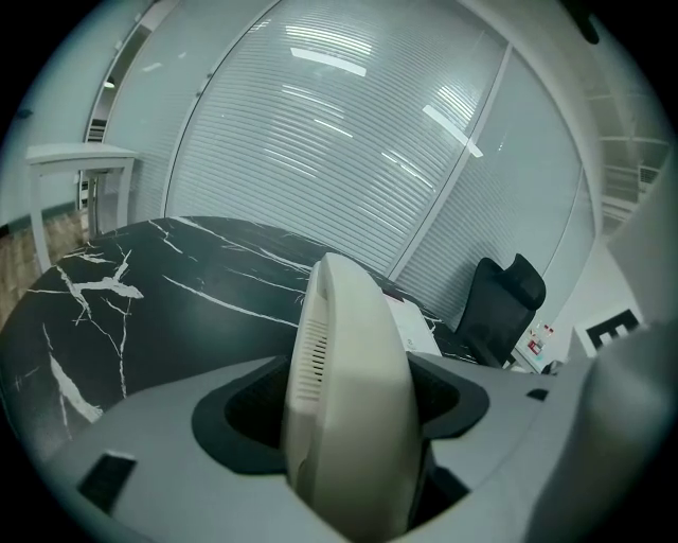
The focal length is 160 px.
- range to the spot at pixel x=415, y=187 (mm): 522
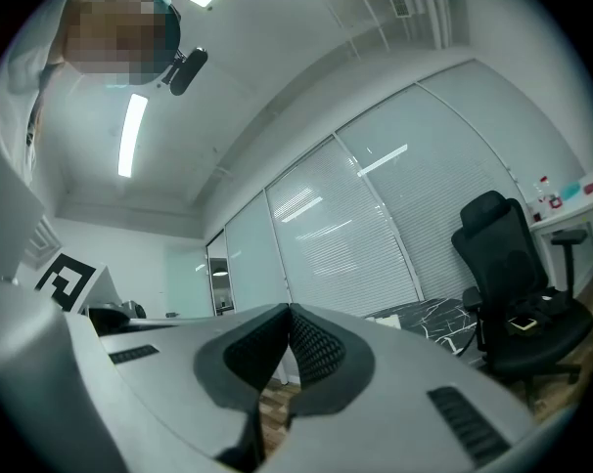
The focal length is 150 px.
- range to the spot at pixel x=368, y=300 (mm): 1020
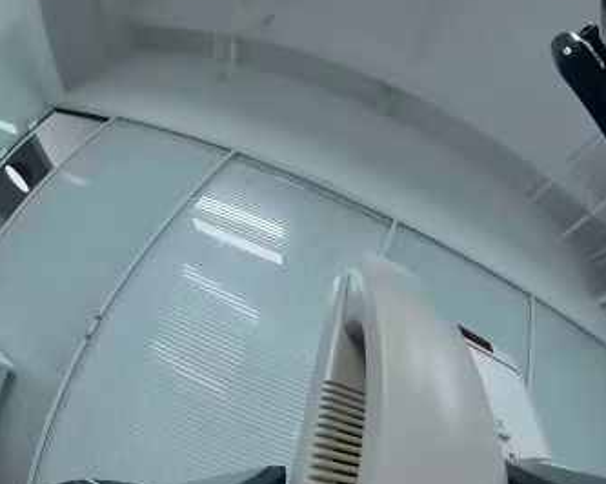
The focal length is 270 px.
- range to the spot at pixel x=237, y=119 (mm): 2044
